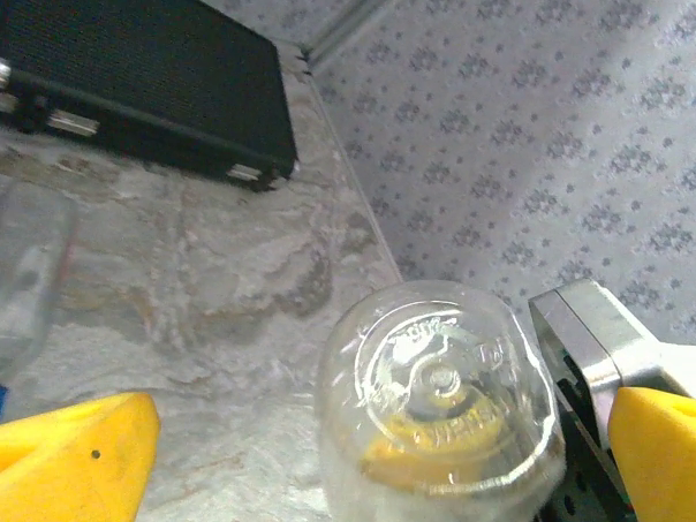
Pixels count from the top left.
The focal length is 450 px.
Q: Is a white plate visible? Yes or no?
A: no
